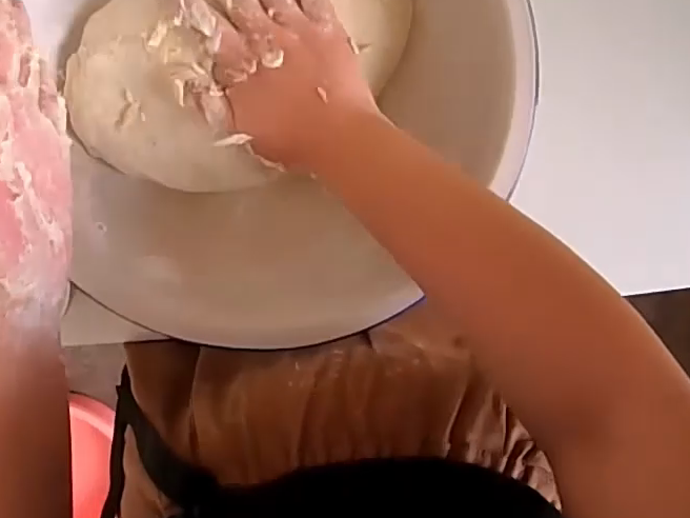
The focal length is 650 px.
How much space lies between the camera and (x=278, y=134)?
376 millimetres

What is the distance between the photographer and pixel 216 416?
0.379m

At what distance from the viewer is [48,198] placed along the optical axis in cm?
26.6

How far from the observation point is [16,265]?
0.227 metres

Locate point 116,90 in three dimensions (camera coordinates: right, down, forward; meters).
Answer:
(-0.146, -0.114, 0.401)

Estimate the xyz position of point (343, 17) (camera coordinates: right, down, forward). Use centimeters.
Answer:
(0.6, -15.2, 39.7)

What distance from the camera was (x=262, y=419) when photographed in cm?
36.7

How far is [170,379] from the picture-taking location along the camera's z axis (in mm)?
437

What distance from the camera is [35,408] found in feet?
0.874

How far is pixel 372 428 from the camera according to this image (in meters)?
0.349

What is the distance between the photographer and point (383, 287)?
42.1cm
